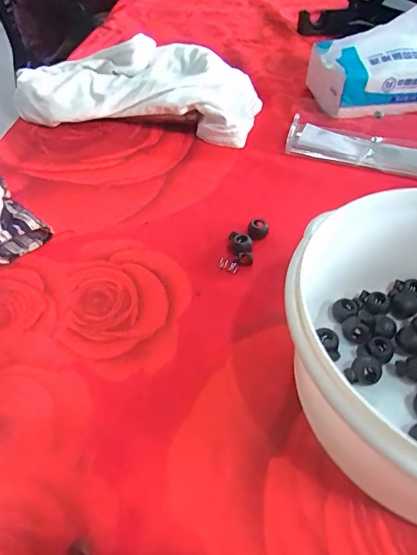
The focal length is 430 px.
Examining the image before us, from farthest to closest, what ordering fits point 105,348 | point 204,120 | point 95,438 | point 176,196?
point 204,120, point 176,196, point 105,348, point 95,438

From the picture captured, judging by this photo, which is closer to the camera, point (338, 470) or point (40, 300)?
point (338, 470)

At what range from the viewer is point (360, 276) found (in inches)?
10.43

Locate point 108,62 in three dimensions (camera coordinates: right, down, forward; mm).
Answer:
(-101, -219, 426)

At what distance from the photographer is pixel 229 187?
1.159ft

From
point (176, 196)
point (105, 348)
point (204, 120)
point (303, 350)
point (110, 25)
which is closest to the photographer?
point (303, 350)

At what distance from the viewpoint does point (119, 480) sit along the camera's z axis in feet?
0.699

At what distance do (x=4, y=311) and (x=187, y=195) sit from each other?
15.8cm

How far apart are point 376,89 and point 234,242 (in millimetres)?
237

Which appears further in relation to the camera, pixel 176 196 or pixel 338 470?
pixel 176 196

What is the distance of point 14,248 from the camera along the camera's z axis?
0.304 m

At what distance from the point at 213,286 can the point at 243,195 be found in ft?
0.331

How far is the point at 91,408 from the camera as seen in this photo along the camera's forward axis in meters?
0.235

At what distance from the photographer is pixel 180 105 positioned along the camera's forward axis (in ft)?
1.267

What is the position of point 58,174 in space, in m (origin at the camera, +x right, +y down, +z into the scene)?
(-0.128, -0.089, 0.369)

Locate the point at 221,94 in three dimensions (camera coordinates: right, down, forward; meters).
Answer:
(0.012, -0.173, 0.391)

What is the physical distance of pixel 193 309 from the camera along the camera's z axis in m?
0.276

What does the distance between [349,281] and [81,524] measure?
188 millimetres

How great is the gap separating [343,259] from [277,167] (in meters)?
0.154

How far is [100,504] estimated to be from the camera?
0.678ft

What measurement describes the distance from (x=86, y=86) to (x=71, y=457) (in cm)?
33.0

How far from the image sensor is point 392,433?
0.144m

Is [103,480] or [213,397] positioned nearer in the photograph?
[103,480]
